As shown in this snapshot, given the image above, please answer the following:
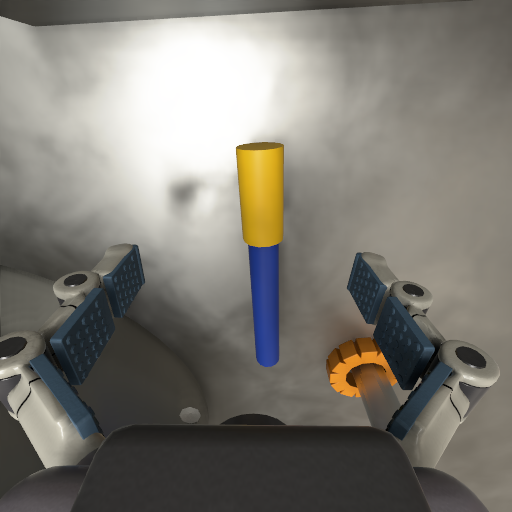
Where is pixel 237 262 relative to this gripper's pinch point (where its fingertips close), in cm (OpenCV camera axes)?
(-1.1, 0.0, 8.0)

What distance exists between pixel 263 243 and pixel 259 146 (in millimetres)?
54

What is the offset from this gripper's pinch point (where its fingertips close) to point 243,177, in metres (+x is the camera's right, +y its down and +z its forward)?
(-0.003, -0.047, 0.007)

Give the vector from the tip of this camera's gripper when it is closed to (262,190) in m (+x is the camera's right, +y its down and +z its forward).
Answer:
(0.007, -0.040, 0.006)

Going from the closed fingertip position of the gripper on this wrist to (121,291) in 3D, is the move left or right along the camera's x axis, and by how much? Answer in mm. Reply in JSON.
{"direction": "left", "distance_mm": 54}

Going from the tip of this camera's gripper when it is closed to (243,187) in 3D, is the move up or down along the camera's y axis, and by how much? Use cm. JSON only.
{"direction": "up", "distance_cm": 4.3}

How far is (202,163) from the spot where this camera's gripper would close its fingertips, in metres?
0.083

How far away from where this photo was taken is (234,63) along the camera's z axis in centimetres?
15.2

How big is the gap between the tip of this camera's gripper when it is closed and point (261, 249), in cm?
3.0

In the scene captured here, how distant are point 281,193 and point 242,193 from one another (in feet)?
0.072

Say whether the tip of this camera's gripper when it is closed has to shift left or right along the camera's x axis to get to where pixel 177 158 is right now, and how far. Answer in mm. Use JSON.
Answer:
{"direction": "left", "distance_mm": 47}

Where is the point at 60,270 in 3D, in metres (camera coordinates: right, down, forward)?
(-0.159, 0.012, 0.221)

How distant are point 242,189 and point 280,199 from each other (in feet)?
0.073

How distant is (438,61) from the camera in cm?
15.3

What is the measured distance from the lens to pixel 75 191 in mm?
188

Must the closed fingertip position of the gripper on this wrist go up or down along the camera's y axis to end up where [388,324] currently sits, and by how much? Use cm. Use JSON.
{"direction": "down", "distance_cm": 2.1}

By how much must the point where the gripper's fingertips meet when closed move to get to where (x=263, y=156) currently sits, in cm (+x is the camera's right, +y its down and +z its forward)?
(0.8, -5.5, -0.3)

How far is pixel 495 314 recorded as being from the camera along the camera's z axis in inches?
9.93

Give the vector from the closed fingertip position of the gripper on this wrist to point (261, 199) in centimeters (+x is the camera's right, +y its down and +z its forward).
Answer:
(0.7, -3.6, 0.9)

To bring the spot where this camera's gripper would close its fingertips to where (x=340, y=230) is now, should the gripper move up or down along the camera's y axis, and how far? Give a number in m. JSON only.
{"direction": "up", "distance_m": 0.024}
